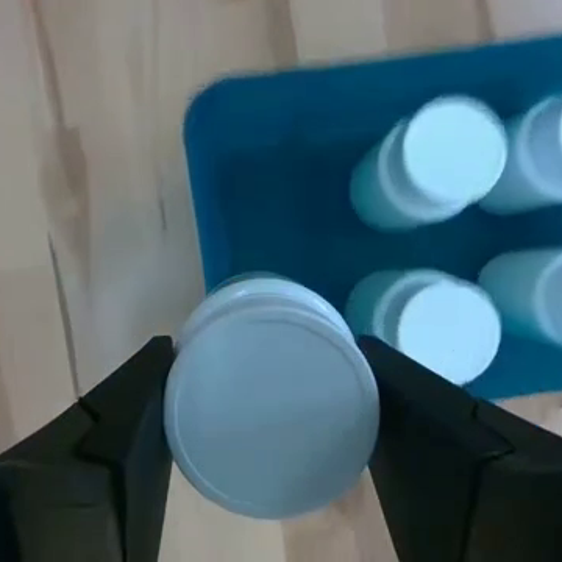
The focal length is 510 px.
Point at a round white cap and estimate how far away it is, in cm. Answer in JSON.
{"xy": [272, 392], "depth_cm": 8.2}
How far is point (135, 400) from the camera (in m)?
0.08
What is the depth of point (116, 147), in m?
0.25
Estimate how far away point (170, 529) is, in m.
0.25
